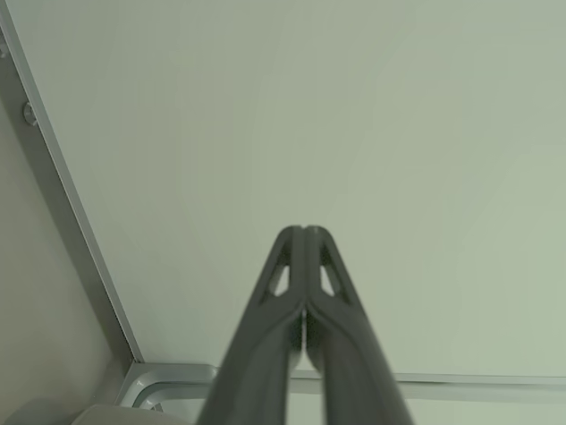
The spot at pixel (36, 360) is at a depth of 70 centimetres.
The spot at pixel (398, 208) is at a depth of 65 centimetres.
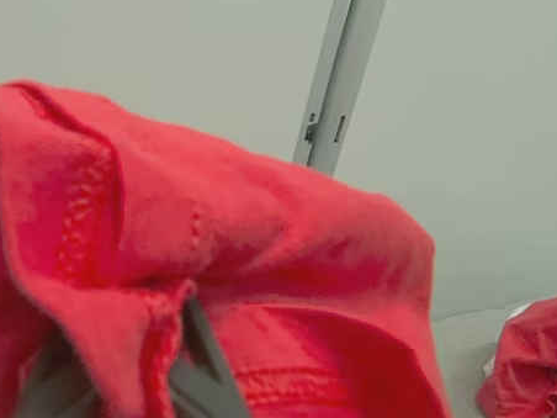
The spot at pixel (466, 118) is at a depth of 97 centimetres.
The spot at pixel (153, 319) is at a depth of 8 centimetres.
